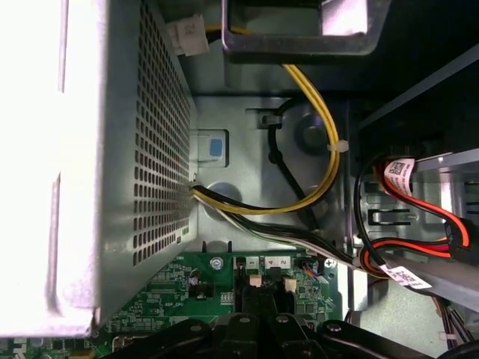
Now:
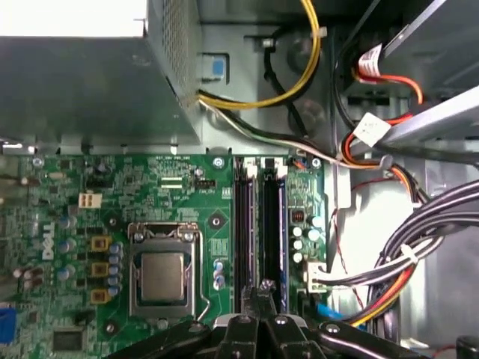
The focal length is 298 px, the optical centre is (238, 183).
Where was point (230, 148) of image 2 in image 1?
[229, 241]
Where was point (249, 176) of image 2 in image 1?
[252, 284]
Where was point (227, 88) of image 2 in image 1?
[226, 171]
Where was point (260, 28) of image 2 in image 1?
[263, 99]
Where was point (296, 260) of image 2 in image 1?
out of view
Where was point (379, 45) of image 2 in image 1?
[412, 160]
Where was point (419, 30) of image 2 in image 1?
[467, 163]
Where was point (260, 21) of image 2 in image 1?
[264, 92]
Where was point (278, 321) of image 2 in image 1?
on the gripper
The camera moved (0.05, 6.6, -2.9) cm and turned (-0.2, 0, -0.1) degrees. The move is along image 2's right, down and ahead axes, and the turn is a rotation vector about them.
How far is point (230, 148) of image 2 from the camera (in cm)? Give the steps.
Same point in image 1: (229, 241)
Lens distortion: small
Without the rotation = (229, 241) rotated by (0.2, 0, 0.1) degrees = (229, 240)
Parallax in y = 240 - 148 = 92 px
Pixels from centre = 240 - 183 = 57 px
Depth = (focal length · move down - pixels from centre · move ahead) / parallax = (298 · 6.6 - 57 · (-2.9)) / 92 = (1966.8 - (-165.3)) / 92 = 2132.1 / 92 = 23.2 cm
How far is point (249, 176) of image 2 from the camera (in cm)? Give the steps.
Same point in image 1: (252, 284)
Lens distortion: small
Without the rotation = (252, 284) rotated by (0.2, 0, 0.1) degrees = (252, 283)
Parallax in y = 283 - 176 = 107 px
Pixels from centre = 283 - 183 = 100 px
Depth = (focal length · move down - pixels from centre · move ahead) / parallax = (298 · 6.6 - 100 · (-2.9)) / 107 = (1966.8 - (-290)) / 107 = 2256.8 / 107 = 21.1 cm
